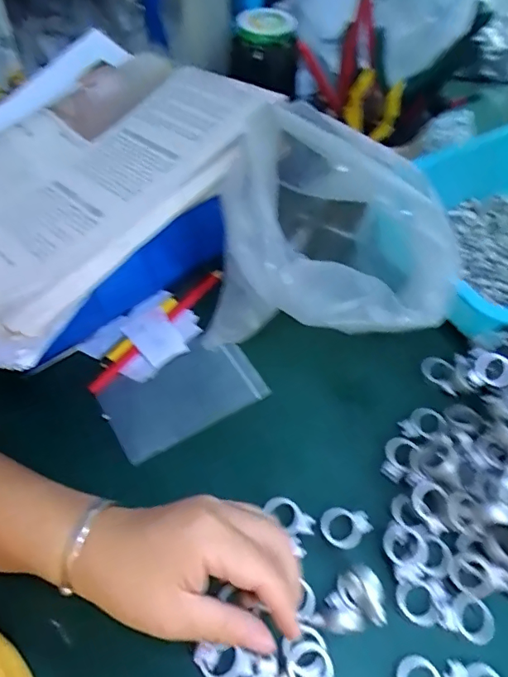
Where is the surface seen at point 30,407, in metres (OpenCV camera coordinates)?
(-0.194, 0.060, 0.423)

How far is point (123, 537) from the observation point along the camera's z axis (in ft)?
0.852

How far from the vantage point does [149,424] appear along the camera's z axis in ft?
1.297

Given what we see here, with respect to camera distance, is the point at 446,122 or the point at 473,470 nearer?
the point at 473,470

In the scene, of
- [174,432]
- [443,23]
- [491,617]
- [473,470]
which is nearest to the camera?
[491,617]

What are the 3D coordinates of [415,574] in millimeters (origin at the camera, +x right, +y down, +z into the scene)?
(109, 159, 329)

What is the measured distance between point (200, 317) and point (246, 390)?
3.38 inches

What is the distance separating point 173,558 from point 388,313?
0.215 m

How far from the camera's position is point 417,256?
1.211 ft

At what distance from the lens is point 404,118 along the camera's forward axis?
0.436m

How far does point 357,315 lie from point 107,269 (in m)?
0.178

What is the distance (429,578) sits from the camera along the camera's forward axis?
32.9 cm

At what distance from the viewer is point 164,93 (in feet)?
1.459

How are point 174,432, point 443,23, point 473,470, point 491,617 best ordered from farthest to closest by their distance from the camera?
1. point 443,23
2. point 174,432
3. point 473,470
4. point 491,617

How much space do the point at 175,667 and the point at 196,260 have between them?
1.072 ft

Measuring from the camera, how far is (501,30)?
2.057 ft

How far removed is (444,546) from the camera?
0.335 meters

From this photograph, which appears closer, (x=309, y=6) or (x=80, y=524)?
(x=80, y=524)

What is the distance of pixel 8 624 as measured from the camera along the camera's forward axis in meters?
0.312

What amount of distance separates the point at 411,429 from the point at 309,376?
9.3 cm

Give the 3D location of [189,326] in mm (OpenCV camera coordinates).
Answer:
(-59, -11, 451)

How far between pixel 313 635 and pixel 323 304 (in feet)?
0.678

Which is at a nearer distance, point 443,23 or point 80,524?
point 80,524
